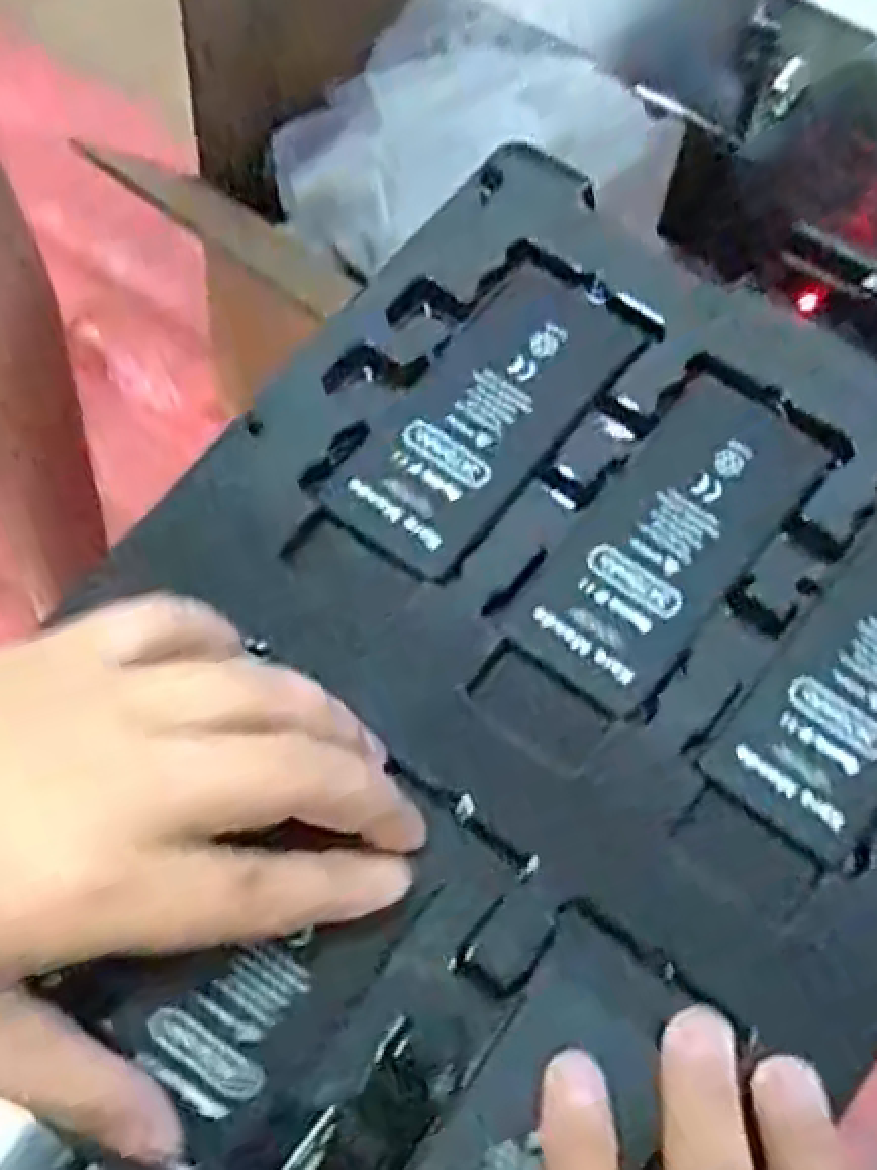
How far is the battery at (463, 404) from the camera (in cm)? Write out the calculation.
Edge pixels: (591, 294), (373, 548)
Real size: about 9.3 cm
Size in pixels = sqrt((591 - 373)^2 + (548 - 294)^2) = 335 px
Focal length: about 1180 px
Distance from the camera = focal length * real size / size in pixels = 1180 * 9.3 / 335 = 32.8 cm
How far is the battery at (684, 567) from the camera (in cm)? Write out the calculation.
Edge pixels: (770, 408), (561, 681)
Real size: about 9.2 cm
Size in pixels = sqrt((770 - 561)^2 + (681 - 408)^2) = 344 px
Distance from the camera = focal length * real size / size in pixels = 1180 * 9.2 / 344 = 31.6 cm
